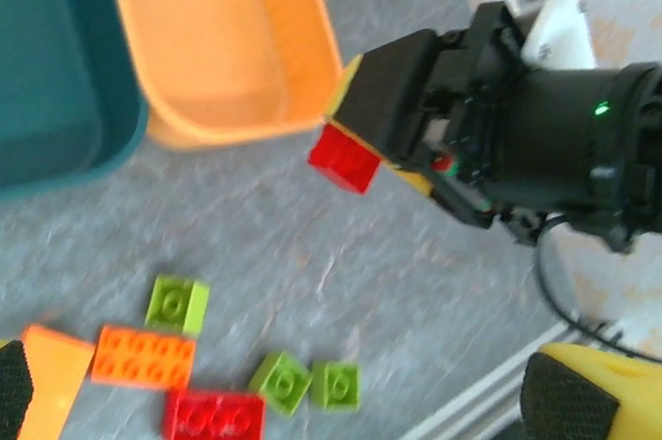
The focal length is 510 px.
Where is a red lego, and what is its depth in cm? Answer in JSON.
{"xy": [200, 418], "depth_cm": 32.4}
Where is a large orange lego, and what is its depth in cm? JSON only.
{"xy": [134, 357], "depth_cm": 32.3}
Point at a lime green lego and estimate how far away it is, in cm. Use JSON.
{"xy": [280, 379], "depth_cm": 36.2}
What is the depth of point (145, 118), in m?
0.303
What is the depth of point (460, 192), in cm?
20.9
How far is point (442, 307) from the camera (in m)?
0.477
